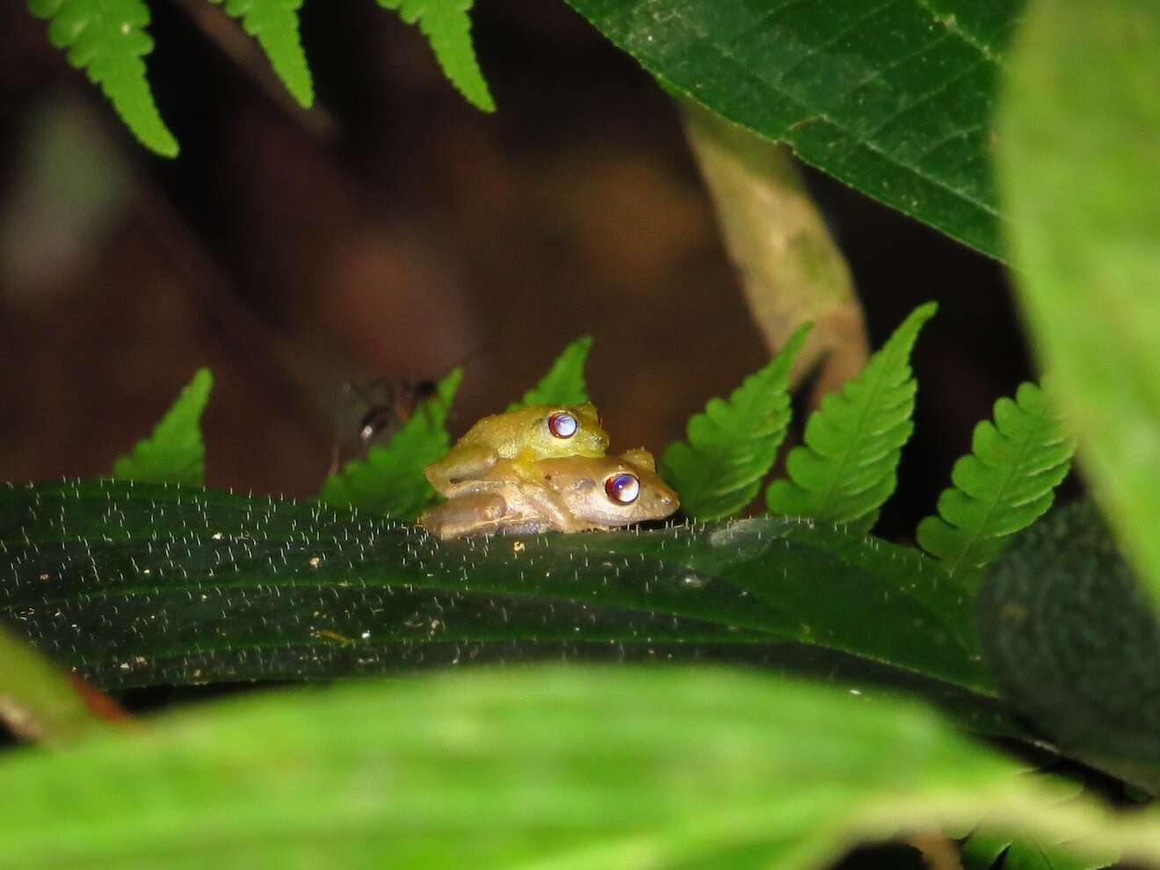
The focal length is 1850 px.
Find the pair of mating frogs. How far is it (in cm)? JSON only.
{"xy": [542, 477], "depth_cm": 21.2}
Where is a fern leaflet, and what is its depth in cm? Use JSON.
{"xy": [854, 438], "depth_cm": 20.3}
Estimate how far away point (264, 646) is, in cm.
15.7
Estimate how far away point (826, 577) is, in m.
0.16
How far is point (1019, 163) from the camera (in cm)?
10.9
